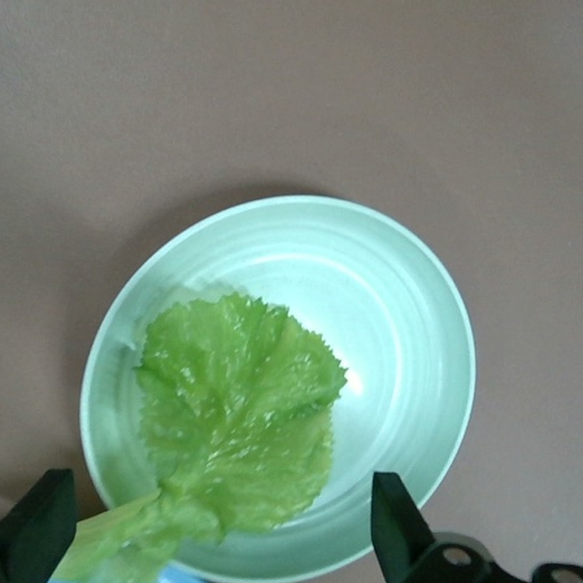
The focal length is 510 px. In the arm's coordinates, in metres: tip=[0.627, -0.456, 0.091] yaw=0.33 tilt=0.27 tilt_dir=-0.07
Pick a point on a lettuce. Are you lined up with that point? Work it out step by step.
Lettuce: pixel (231, 408)
Where the gripper would land: (192, 412)
Error right in the image ≈ 0.019 m
Error up in the image ≈ 0.000 m
Image right, in the arm's axes = (cos(yaw), sin(yaw)) = (cos(0.33), sin(0.33)) = (0.946, 0.324)
Image up, in the arm's axes = (-sin(yaw), cos(yaw)) = (-0.324, 0.946)
Move = error right × image right + error up × image up = 0.019 × (0.946, 0.324) + 0.000 × (-0.324, 0.946) = (0.018, 0.006) m
Goal = tip + move = (0.627, -0.456) + (0.018, 0.006) = (0.645, -0.450) m
Distance to move = √(0.018² + 0.006²) = 0.019 m
Lined up (within 0.02 m)? 0.019 < 0.02, so yes
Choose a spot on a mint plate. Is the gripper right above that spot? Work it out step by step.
Mint plate: pixel (407, 344)
Where the gripper would land: (192, 412)
Error right in the image ≈ 0.116 m
Error up in the image ≈ 0.021 m
Image right, in the arm's axes = (cos(yaw), sin(yaw)) = (cos(0.33), sin(0.33)) = (0.946, 0.324)
Image up, in the arm's axes = (-sin(yaw), cos(yaw)) = (-0.324, 0.946)
Move = error right × image right + error up × image up = 0.116 × (0.946, 0.324) + 0.021 × (-0.324, 0.946) = (0.103, 0.057) m
Goal = tip + move = (0.627, -0.456) + (0.103, 0.057) = (0.730, -0.399) m
Distance to move = √(0.103² + 0.057²) = 0.118 m
Lined up (within 0.02 m)? 0.118 ≥ 0.02, so no
